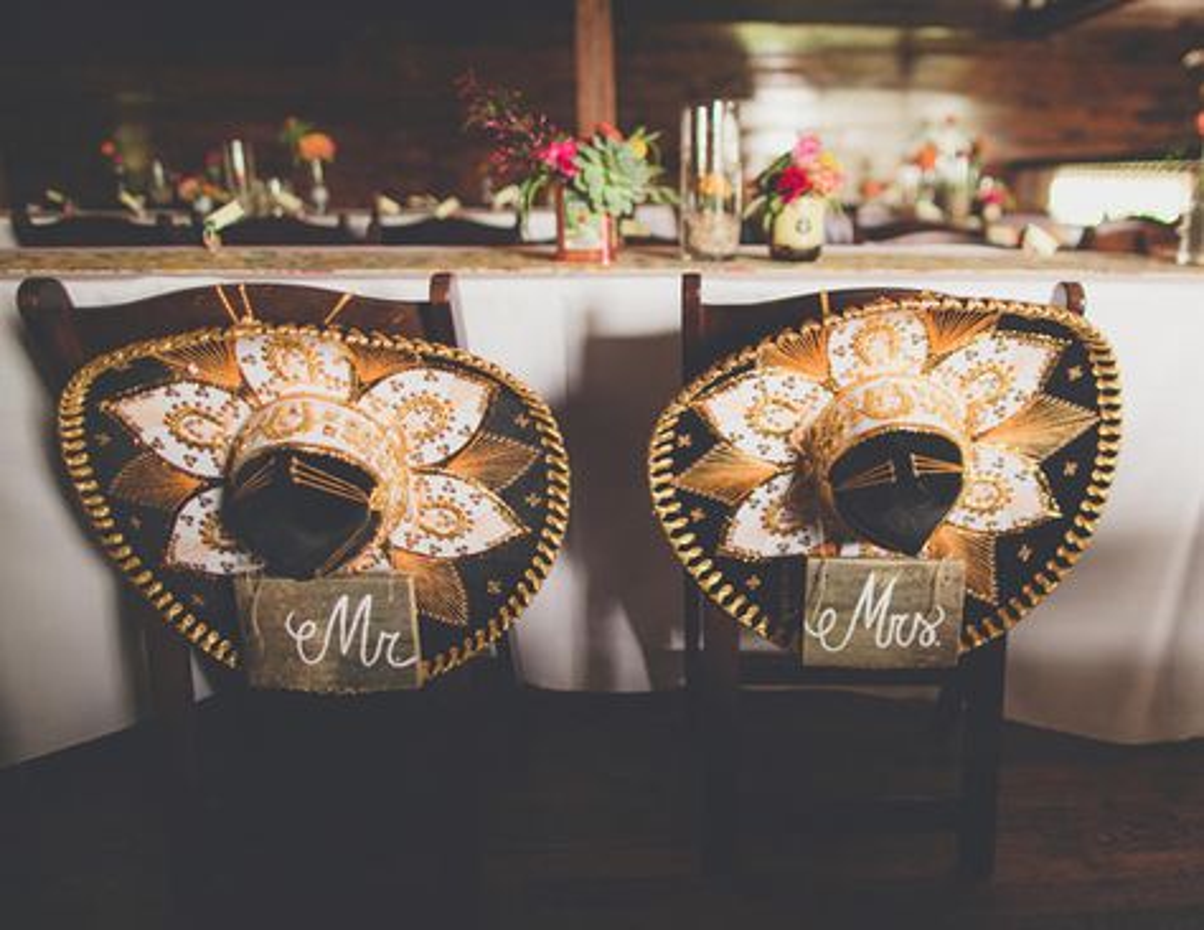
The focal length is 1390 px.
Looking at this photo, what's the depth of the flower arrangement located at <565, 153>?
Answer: 1.69 m
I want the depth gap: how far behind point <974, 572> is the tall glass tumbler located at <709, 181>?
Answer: 0.52 m
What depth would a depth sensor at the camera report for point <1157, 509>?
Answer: 1.48 m
